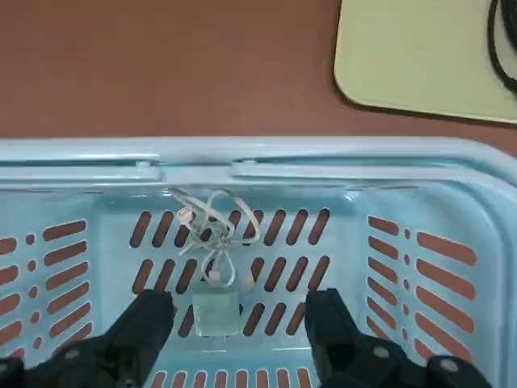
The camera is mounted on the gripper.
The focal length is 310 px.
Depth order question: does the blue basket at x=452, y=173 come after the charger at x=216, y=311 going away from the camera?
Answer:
no
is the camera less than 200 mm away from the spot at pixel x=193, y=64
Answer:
no
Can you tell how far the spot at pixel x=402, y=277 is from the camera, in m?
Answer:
Somewhere near 0.235 m.
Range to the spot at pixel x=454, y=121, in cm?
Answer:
30.5 cm or so.
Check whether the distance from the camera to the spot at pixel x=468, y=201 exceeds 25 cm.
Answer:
no
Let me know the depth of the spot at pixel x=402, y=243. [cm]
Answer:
23.3 cm or so.
